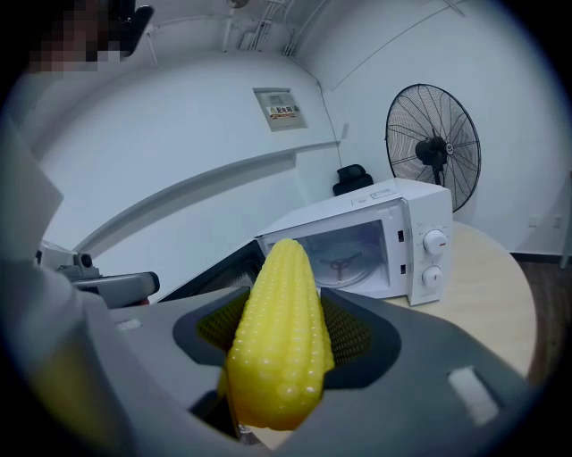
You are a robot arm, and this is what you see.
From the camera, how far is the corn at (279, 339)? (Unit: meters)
0.055 m
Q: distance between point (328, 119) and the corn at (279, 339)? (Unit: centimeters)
189.6 cm
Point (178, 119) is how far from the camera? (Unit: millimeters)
742 mm
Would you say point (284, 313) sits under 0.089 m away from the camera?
Yep
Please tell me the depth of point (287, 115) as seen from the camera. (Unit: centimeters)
115.8 cm
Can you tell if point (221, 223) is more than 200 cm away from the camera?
Nope
